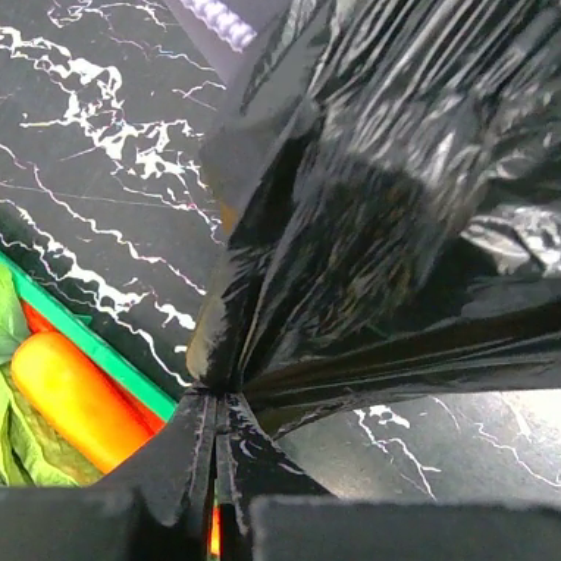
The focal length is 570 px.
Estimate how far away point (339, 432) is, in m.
0.369
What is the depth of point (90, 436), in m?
0.336
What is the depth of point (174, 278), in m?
0.410
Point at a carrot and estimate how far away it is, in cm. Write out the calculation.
Position in the image: (59, 379)
Edge pixels: (52, 424), (102, 373)
Span in pixels = √((102 - 52)² + (424 - 373)²) = 71 px
Physical span ≈ 4.2 cm
Depth = focal length × physical span / span in pixels = 570 × 4.2 / 71 = 33.7 cm
